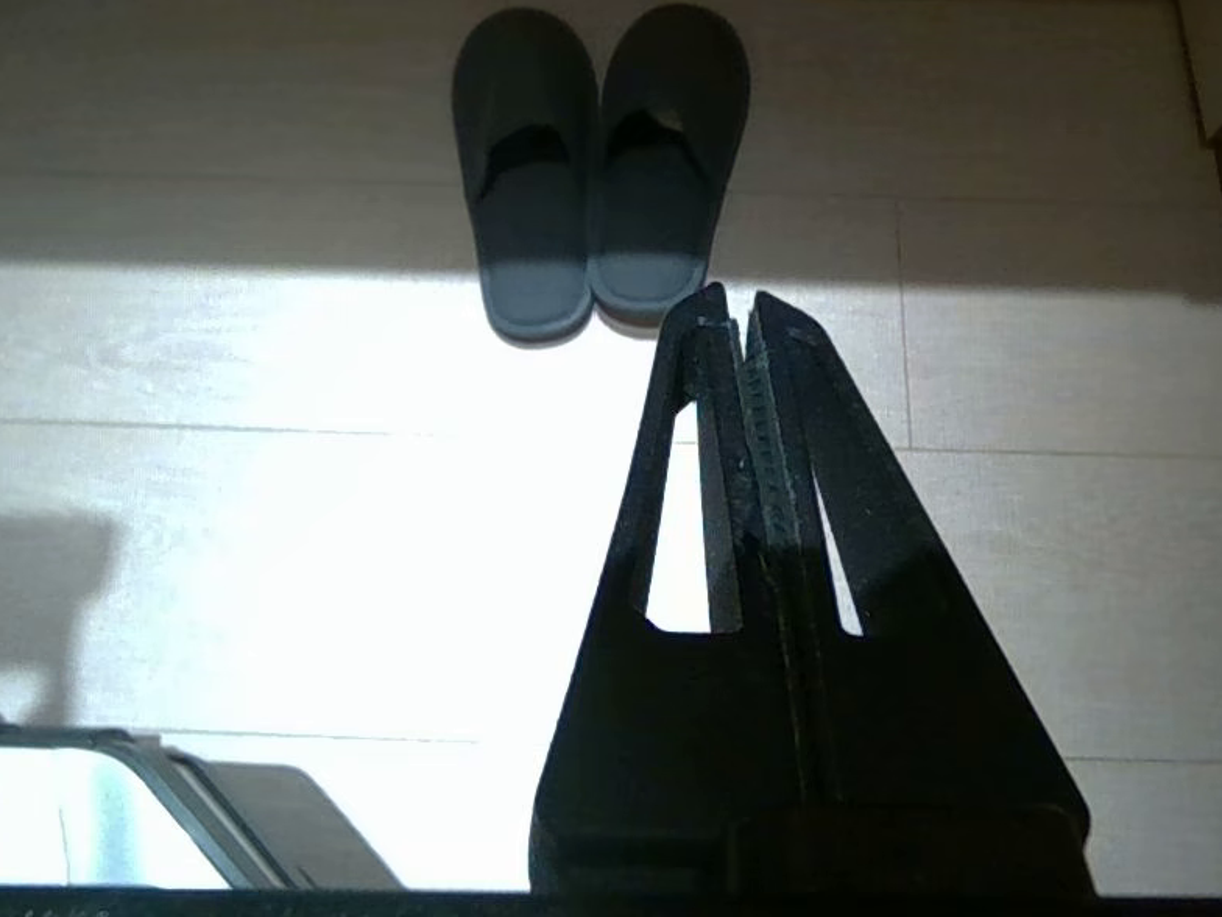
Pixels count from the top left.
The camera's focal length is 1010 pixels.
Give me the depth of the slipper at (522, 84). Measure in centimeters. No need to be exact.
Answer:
about 73 centimeters
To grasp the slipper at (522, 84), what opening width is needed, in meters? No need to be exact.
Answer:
about 0.09 meters
